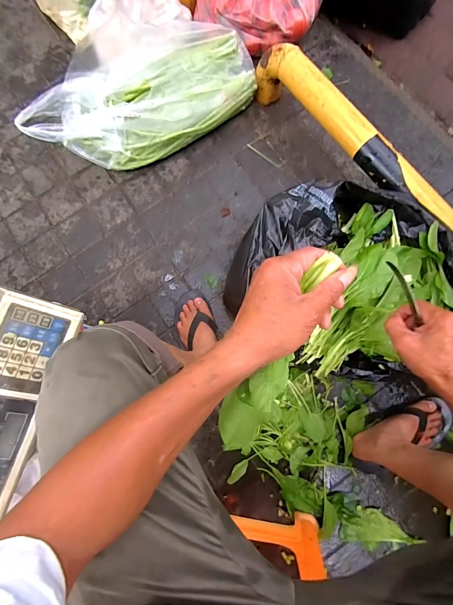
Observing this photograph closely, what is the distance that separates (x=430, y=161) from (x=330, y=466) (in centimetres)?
87.5

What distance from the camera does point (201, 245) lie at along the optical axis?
0.854 metres

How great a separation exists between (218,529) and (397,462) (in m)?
0.405

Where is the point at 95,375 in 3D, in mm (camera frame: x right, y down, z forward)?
(-125, 70, 297)

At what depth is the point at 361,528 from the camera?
0.709 m

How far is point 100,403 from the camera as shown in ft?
0.950

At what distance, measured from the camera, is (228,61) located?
857mm

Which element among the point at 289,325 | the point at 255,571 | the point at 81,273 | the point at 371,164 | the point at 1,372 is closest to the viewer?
the point at 289,325

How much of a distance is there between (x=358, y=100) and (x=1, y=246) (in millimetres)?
1118

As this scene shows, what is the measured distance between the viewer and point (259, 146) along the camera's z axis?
0.906 m

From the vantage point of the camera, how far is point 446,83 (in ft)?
3.339

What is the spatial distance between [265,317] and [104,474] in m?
0.176

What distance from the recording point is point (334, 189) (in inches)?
21.25

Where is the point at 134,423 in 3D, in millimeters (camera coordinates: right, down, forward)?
(-75, 99, 252)

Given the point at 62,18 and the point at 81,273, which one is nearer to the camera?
the point at 81,273

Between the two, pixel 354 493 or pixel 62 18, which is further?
pixel 62 18

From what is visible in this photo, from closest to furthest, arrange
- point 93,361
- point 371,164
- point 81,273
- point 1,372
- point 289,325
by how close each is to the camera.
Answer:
point 289,325, point 93,361, point 1,372, point 371,164, point 81,273

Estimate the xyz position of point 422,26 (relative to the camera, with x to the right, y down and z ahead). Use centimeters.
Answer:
(67.1, -94.5, 106.2)

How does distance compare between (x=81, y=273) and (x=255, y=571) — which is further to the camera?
(x=81, y=273)

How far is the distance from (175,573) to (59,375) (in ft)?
0.748

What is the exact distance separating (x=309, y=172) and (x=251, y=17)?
0.452 meters

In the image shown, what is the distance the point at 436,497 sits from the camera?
19.46 inches

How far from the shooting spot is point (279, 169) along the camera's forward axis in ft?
2.929
